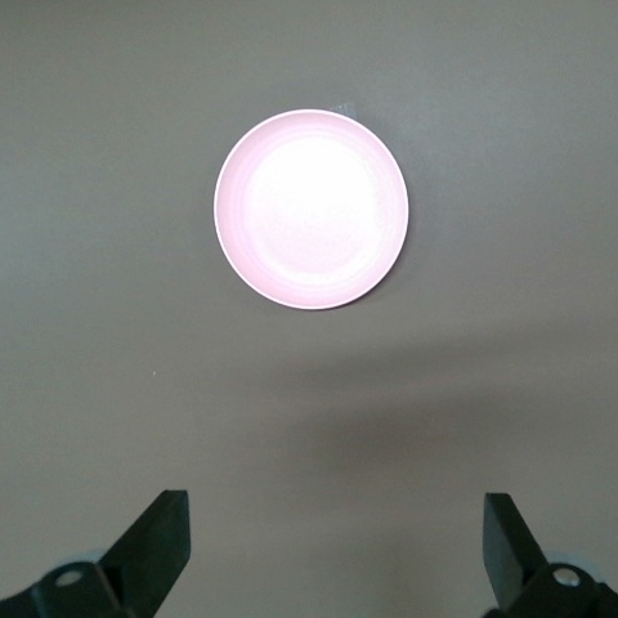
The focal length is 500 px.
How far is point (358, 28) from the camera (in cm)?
49.3
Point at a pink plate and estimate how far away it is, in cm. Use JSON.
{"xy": [309, 196], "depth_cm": 51.2}
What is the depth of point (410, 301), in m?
0.532
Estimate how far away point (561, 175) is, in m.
0.503
